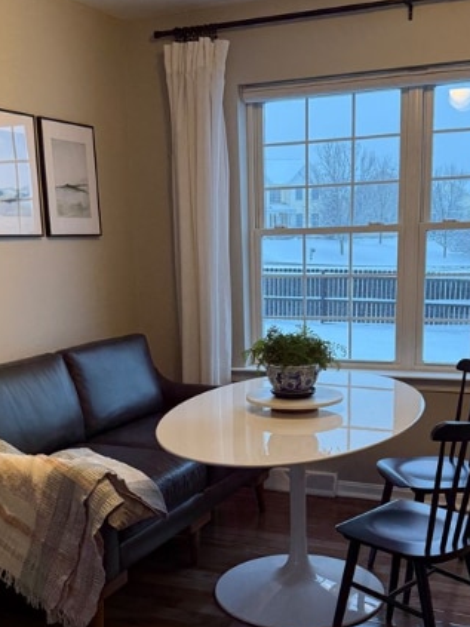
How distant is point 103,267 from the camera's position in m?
4.32

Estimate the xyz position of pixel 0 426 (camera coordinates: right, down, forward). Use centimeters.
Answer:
(-94, 45, 307)

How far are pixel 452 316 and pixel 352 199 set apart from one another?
83 cm

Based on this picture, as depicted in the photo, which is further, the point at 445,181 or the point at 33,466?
the point at 445,181

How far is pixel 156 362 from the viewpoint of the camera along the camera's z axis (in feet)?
15.2

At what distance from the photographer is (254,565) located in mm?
3155

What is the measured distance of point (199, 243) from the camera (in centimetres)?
427

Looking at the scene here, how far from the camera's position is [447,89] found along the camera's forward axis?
4004mm

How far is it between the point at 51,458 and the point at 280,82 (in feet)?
8.24

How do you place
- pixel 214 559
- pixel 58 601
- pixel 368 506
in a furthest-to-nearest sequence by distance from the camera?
1. pixel 368 506
2. pixel 214 559
3. pixel 58 601

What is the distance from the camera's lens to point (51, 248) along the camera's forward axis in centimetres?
390

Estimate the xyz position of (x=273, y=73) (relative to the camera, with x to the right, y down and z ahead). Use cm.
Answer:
(20, -125, 425)

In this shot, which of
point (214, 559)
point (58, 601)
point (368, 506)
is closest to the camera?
point (58, 601)

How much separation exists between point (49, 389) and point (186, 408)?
2.49 feet

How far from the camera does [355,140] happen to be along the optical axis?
4210mm

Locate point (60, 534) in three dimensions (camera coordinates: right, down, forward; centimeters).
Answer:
(-60, 76, 259)

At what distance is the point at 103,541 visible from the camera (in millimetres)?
2576

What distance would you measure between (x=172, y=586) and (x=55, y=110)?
7.81 feet

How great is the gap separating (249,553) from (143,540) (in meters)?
0.72

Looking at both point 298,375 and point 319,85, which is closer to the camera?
point 298,375

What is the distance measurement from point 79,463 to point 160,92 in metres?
2.54

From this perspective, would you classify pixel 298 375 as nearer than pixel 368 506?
Yes

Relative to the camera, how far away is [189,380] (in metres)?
4.38
